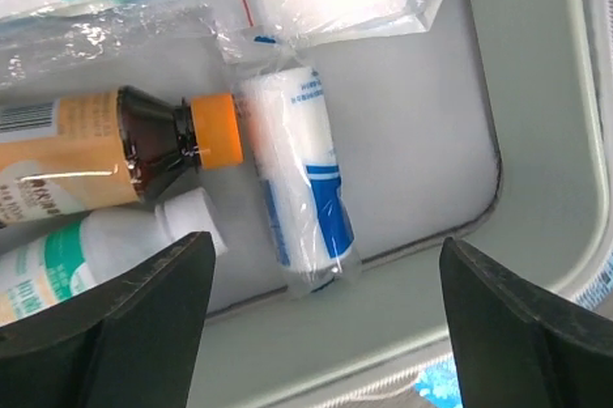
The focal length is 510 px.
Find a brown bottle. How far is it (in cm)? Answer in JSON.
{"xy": [84, 152], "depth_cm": 17.4}
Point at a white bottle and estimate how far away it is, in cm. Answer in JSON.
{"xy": [98, 249], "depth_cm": 18.6}
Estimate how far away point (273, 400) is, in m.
0.173
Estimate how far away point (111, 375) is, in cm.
7.7
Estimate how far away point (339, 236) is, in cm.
21.0
